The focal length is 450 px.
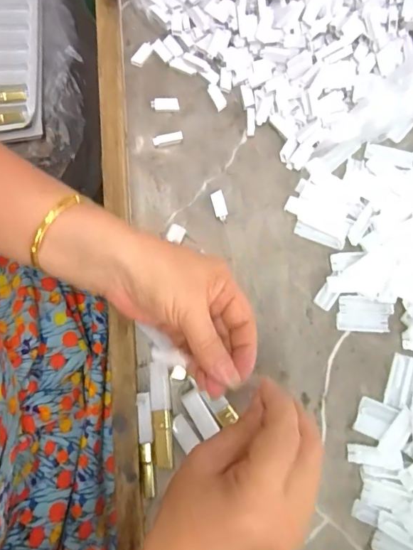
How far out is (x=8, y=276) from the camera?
0.408 meters

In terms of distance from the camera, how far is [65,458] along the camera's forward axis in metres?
0.399

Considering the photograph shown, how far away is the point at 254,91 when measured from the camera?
391 mm

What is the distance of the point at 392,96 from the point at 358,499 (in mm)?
316

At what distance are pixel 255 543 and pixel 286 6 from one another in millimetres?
384

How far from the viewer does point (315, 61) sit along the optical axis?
1.216 ft

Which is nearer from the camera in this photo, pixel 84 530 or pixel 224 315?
pixel 224 315

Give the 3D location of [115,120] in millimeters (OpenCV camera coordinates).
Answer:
(-77, -132, 366)

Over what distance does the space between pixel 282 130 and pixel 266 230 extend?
90mm

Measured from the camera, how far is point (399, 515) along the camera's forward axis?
0.360 m

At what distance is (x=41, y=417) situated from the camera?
0.373 m

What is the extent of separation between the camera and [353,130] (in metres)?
0.375

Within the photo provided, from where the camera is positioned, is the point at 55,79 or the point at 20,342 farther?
the point at 55,79

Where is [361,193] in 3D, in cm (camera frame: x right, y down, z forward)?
(13.1, -7.2, 38.5)

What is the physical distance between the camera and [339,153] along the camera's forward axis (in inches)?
15.27

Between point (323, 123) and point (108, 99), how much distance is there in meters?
0.183

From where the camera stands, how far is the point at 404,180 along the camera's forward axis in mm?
389

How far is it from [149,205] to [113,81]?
11.0 cm

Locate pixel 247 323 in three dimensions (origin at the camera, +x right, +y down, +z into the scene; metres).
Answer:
(0.026, 0.030, 0.307)

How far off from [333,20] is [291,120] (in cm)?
8.7

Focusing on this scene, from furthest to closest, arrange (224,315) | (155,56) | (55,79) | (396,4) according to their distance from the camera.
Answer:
(55,79) > (155,56) > (396,4) > (224,315)

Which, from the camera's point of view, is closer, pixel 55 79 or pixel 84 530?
pixel 84 530

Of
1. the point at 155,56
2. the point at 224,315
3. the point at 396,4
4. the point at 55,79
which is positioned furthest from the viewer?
the point at 55,79
